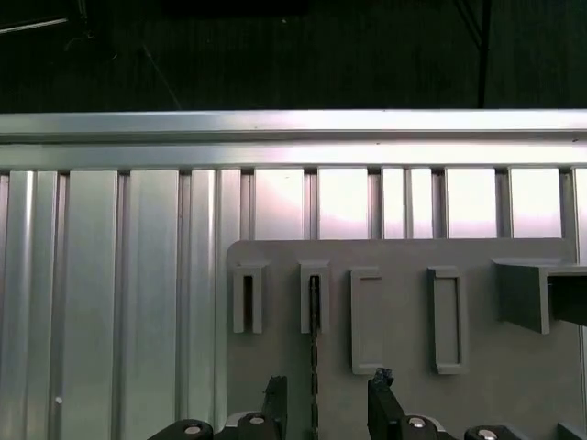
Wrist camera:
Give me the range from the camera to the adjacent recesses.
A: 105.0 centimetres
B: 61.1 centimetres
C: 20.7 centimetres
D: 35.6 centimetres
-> C: 20.7 centimetres
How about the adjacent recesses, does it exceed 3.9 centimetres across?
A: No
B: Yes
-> A: No
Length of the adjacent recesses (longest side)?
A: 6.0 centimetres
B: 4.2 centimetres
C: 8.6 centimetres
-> A: 6.0 centimetres
